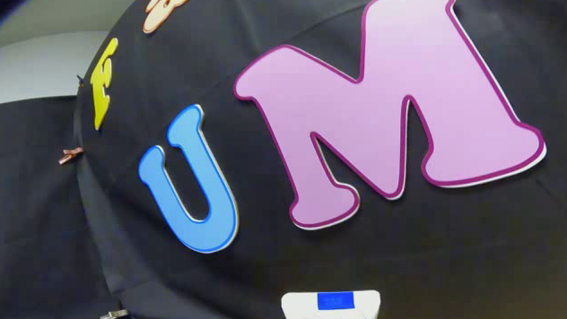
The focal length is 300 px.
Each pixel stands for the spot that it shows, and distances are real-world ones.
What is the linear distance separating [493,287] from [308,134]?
35.9cm

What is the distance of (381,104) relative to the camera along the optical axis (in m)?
0.335

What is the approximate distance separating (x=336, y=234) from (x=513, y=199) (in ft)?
0.844

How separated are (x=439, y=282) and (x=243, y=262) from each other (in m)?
0.387

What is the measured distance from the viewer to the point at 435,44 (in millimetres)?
283

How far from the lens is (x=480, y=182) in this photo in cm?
27.5

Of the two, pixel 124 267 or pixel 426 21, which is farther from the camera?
pixel 124 267

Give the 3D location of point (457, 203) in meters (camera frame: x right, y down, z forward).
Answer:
(0.207, 0.051, 0.296)

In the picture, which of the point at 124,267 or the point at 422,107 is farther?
the point at 124,267

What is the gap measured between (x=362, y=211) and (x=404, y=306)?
0.657 ft

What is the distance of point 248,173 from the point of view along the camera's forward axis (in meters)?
0.481

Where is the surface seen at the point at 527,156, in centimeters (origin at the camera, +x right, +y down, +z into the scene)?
(26.1, -2.5, 23.7)

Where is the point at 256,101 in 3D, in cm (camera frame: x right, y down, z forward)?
(-4.5, -10.4, 44.7)

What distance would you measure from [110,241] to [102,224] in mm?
80

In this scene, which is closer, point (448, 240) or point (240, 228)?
point (448, 240)

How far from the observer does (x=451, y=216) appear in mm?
303

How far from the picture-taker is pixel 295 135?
16.30 inches

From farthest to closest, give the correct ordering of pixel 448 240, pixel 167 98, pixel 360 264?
pixel 167 98 → pixel 360 264 → pixel 448 240

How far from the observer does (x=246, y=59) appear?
450 millimetres

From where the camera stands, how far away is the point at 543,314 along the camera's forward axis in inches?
9.01

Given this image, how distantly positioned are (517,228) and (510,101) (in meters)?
0.174

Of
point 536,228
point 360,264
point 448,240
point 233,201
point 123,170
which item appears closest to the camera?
point 536,228

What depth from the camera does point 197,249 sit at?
0.616 m
